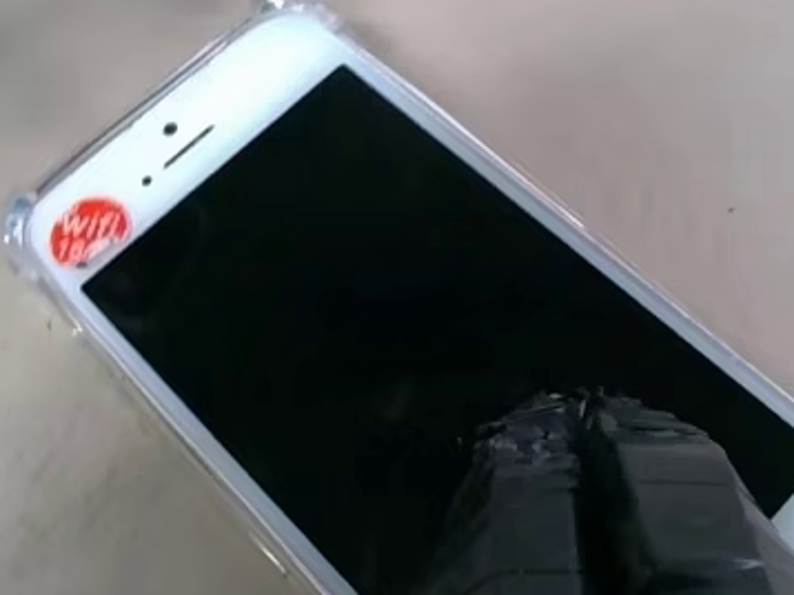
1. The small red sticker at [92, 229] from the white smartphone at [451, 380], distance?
~56 mm
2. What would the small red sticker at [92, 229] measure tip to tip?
It comes to about 12 mm.
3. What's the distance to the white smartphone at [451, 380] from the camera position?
Estimated at 112 mm.
